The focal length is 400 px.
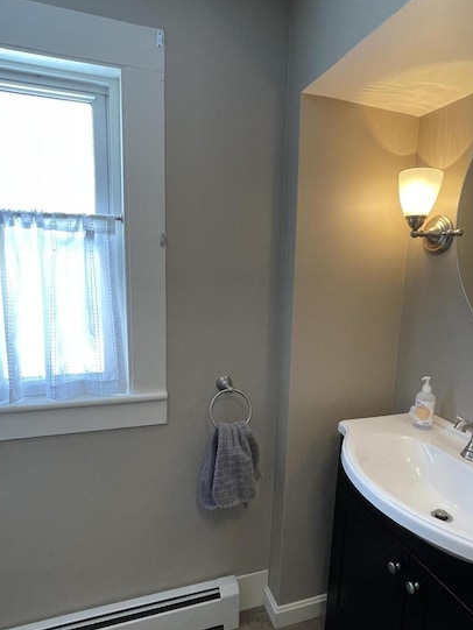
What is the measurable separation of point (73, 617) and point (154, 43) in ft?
6.47

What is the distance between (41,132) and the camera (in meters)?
1.32

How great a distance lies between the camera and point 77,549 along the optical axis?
1438 mm

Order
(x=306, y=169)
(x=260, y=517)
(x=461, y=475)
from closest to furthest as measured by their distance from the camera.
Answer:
(x=461, y=475) < (x=306, y=169) < (x=260, y=517)

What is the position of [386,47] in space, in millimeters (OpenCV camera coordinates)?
(390, -690, 1075)

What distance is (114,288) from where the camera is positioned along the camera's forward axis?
137 centimetres

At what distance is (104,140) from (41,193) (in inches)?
10.6

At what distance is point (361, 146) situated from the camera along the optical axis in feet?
4.75

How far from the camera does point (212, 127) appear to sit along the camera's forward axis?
1.40 metres

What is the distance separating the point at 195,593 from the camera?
156 cm

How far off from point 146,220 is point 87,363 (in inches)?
20.2

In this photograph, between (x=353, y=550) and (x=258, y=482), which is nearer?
(x=353, y=550)

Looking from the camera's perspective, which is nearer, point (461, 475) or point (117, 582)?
point (461, 475)

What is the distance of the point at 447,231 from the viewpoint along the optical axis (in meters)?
1.34

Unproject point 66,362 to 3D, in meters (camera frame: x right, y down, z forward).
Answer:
(-0.56, 0.16, 1.34)

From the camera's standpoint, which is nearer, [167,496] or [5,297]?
[5,297]

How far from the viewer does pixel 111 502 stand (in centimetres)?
145

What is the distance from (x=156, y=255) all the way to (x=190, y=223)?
163 millimetres

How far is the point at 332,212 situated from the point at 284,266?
0.25 metres

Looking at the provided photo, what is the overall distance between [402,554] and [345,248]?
3.26ft

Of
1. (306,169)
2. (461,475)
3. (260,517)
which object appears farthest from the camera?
(260,517)

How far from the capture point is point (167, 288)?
4.62 ft

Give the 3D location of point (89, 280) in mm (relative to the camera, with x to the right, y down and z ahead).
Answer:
(-472, -106, 1328)
